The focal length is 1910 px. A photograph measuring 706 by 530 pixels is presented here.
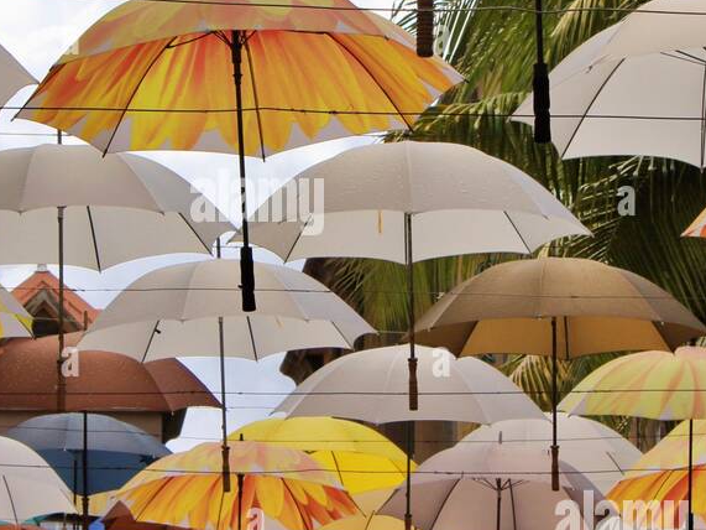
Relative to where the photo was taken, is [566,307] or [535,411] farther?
[535,411]

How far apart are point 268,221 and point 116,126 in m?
1.73

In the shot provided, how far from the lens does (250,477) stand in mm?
18276

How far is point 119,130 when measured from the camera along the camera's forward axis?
1332cm

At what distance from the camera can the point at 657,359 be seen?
1511cm

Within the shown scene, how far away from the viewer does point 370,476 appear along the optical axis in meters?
18.4

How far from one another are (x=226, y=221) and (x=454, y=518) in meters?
4.59

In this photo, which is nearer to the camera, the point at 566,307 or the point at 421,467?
the point at 566,307

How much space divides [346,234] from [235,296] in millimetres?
1161

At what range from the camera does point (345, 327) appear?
16863mm

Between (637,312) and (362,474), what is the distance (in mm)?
4578

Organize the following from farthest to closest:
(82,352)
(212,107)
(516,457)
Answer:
(82,352) > (516,457) > (212,107)

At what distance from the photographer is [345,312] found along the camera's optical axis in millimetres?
16550

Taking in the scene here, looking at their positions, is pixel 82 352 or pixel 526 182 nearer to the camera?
pixel 526 182

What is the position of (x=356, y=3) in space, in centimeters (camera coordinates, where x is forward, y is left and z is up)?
(1189, -2, 163)

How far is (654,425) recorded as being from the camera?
2197 cm

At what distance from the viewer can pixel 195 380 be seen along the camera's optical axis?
2426cm

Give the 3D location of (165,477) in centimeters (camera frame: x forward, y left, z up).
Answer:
(1800, 178, -201)

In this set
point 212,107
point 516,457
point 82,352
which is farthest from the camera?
point 82,352

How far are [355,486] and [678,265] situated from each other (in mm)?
4061

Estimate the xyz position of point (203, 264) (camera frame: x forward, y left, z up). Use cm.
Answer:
(1658, 130, 1)

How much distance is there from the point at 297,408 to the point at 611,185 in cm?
467

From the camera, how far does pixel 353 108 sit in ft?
43.1
